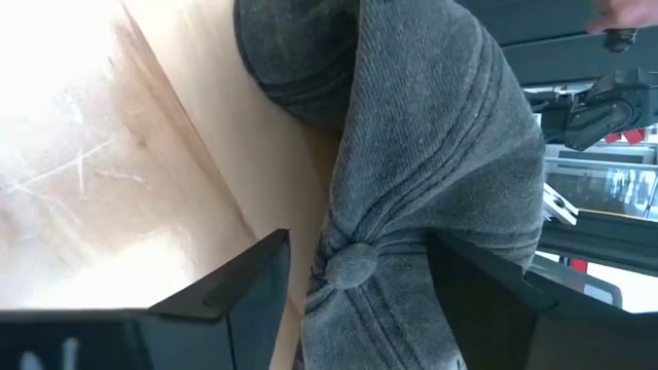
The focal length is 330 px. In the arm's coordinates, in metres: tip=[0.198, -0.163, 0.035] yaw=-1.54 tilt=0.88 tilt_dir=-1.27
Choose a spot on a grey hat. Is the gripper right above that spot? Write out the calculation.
Grey hat: pixel (385, 70)
Where the gripper would land: (362, 246)
Offset right in the picture: about -0.013 m (measured in the arm's xy plane; from this camera angle, the point appears right of the landing spot)
Offset up in the picture: about 0.052 m
Picture right, in the arm's axes = (cos(yaw), sin(yaw)) = (cos(-1.54), sin(-1.54)) = (0.031, -1.000)
Picture up, in the arm's axes = (-sin(yaw), cos(yaw)) = (1.000, 0.031)
Move = offset right * picture right + offset up * picture up = -0.013 * (0.031, -1.000) + 0.052 * (1.000, 0.031) = (0.052, 0.015) m
Target = tip + move = (0.198, -0.163) + (0.052, 0.015) = (0.250, -0.148) m
Distance to move = sqrt(0.052^2 + 0.015^2) = 0.054 m
Lined up (within 0.02 m)? 0.054 >= 0.02, so no
